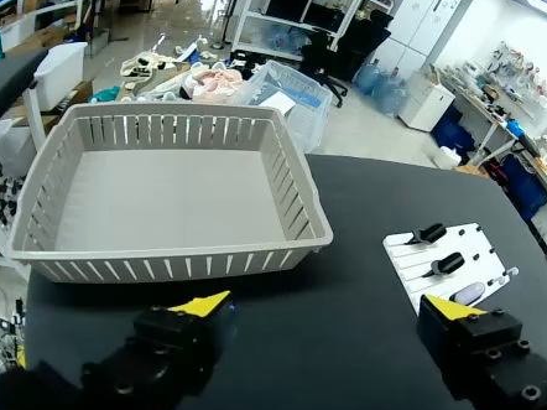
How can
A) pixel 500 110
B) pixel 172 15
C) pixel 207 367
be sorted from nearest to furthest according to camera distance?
pixel 207 367 < pixel 500 110 < pixel 172 15

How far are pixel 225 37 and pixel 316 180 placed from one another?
337.7cm

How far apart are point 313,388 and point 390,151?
7.403ft

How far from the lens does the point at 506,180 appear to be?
195.6 cm

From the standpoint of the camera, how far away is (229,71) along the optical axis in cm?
89.4

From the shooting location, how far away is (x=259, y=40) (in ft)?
8.853

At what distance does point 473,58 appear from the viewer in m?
2.520

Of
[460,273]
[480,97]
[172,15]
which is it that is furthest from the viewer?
[172,15]

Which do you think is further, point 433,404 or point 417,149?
point 417,149

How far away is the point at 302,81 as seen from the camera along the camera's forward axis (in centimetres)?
80.2

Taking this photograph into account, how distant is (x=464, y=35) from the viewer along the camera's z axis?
7.466 ft

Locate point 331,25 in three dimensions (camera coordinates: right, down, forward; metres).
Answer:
(0.559, -2.098, 2.476)

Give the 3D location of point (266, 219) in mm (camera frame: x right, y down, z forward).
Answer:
(-9, 20, 348)

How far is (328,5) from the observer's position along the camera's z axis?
255.5 cm

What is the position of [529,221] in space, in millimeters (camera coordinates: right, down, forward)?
(2885, 212, 1918)

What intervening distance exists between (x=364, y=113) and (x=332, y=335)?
105.65 inches

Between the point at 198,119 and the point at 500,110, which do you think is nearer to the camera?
the point at 198,119

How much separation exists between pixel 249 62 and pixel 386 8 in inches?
96.55

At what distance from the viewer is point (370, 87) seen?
9.279 ft

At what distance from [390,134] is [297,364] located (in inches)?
101.81

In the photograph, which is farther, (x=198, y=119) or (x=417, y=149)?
(x=417, y=149)

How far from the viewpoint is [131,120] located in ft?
1.094

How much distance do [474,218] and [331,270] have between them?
0.430 metres
